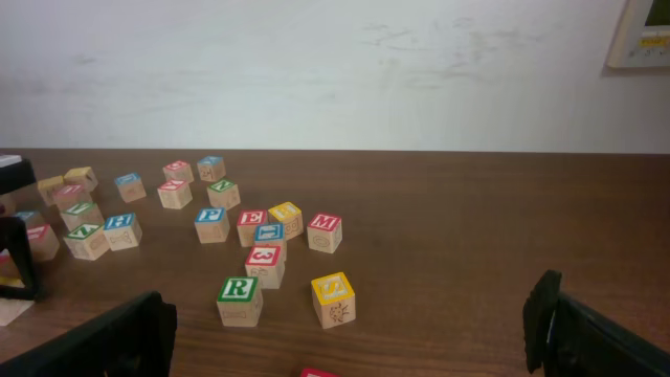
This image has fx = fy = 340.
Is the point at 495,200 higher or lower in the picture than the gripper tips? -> Higher
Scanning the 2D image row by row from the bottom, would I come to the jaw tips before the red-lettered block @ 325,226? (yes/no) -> Yes
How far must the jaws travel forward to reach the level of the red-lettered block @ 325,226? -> 25.1 cm
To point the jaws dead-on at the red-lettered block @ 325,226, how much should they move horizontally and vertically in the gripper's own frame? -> Left 0.9 cm / down 12.3 cm
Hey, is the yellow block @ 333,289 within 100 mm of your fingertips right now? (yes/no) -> No
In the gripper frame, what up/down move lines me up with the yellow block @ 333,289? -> Down 13.0 cm
